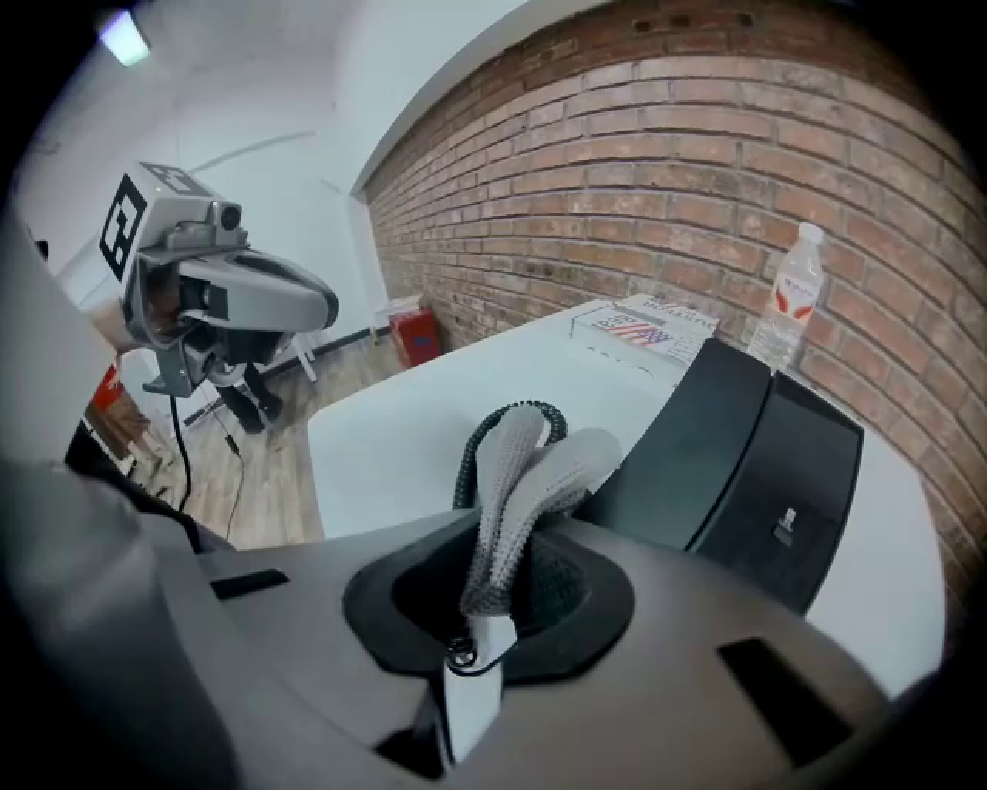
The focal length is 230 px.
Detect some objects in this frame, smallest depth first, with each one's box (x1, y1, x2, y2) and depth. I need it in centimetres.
1. white cardboard box: [571, 306, 705, 378]; 26.2 cm
2. red box: [389, 309, 441, 369]; 118.3 cm
3. white cardboard box: [375, 293, 423, 327]; 120.7 cm

